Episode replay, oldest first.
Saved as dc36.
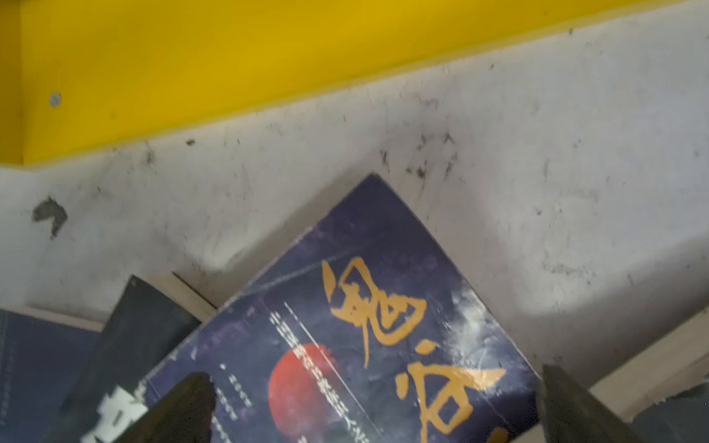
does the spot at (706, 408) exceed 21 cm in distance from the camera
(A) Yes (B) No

(B)

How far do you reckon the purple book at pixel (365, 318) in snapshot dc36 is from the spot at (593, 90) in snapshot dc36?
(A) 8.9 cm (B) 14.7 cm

(B)

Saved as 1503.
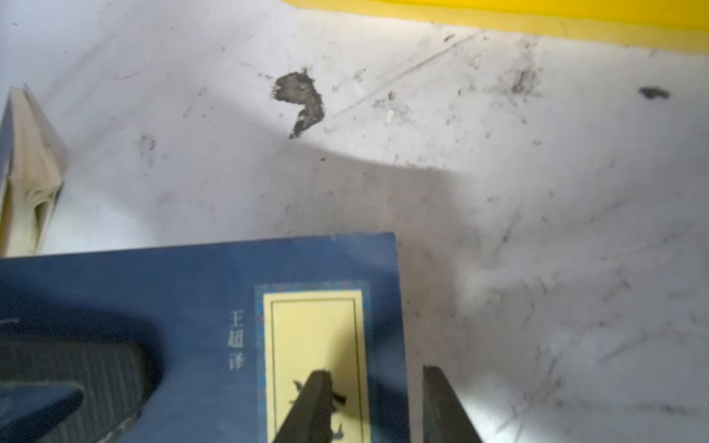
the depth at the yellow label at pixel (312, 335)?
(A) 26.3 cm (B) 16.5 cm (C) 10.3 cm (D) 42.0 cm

(C)

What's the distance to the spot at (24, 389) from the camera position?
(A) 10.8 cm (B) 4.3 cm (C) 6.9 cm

(A)

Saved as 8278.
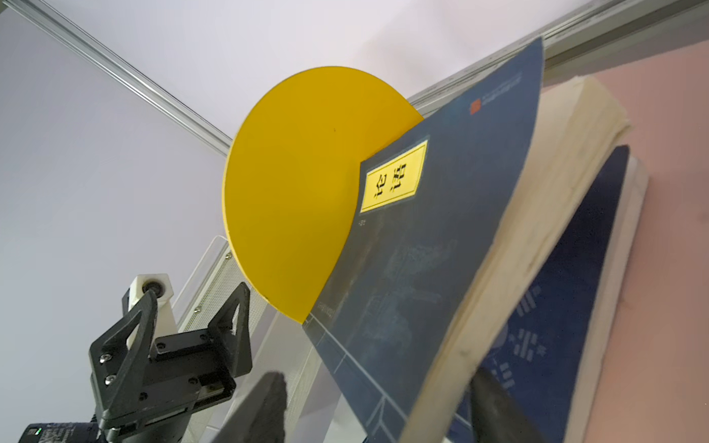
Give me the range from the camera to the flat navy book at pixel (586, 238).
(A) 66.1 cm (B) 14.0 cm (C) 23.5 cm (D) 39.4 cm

(B)

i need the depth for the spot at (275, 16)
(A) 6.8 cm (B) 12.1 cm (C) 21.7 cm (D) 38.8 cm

(D)

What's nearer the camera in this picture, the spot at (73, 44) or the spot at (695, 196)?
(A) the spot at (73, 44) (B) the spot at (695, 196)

(B)

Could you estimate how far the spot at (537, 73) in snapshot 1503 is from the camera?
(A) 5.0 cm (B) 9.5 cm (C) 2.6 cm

(B)

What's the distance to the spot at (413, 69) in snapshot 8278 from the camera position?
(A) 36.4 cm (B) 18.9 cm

(A)

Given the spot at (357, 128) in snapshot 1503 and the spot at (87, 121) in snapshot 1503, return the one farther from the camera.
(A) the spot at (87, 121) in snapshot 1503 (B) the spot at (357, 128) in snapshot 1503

(A)

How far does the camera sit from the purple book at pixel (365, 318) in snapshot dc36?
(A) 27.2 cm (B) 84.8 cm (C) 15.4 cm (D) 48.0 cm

(C)

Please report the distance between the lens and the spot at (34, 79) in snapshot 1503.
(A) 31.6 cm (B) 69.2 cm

(A)

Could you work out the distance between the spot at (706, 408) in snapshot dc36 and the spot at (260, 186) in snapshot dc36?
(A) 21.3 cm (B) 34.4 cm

(A)

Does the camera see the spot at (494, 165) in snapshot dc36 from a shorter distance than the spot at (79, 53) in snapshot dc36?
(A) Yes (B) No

(A)

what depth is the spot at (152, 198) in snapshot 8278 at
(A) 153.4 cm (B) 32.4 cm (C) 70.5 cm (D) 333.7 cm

(C)

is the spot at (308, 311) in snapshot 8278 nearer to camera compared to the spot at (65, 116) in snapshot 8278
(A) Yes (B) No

(A)

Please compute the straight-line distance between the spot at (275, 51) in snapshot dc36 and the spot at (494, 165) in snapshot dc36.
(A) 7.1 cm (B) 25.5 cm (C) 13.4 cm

(C)

